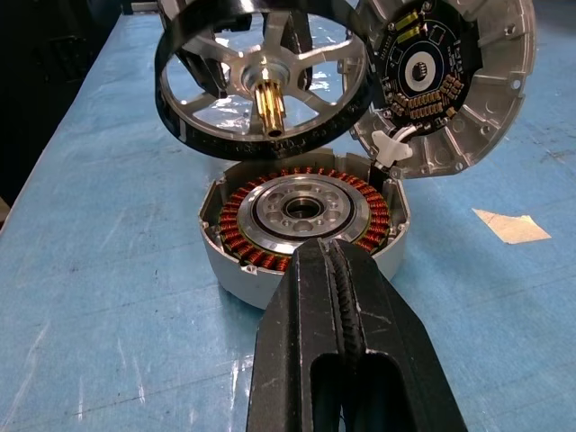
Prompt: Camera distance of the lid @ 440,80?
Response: 14.7 cm

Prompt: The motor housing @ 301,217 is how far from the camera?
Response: 16.5 cm

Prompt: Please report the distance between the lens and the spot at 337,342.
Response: 6.2 cm

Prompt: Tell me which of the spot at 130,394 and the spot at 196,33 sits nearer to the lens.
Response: the spot at 196,33

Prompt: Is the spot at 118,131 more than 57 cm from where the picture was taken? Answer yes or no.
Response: no

